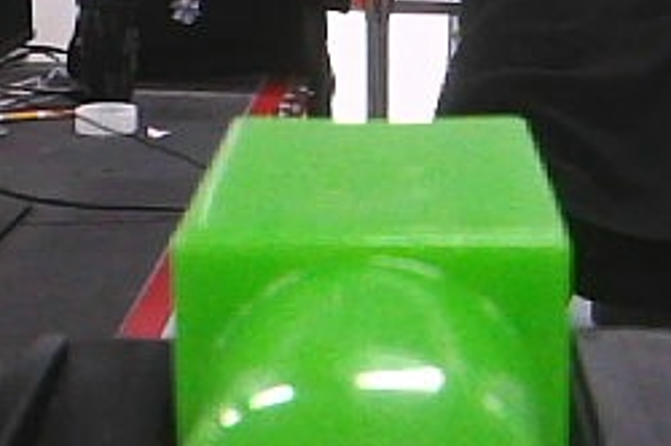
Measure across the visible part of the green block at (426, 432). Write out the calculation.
Physical size: about 2.7 cm
Edges: (175, 432), (567, 432)
Size in pixels = 567 - 175 = 392 px
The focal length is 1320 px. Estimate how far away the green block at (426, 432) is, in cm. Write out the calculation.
Depth = focal length * physical size / size in pixels = 1320 * 2.7 / 392 = 9.1 cm
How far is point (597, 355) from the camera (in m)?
0.10
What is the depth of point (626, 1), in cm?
192.5
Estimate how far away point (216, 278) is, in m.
0.09
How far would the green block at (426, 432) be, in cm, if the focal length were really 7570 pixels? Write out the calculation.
Depth = focal length * physical size / size in pixels = 7570 * 2.7 / 392 = 52.1 cm
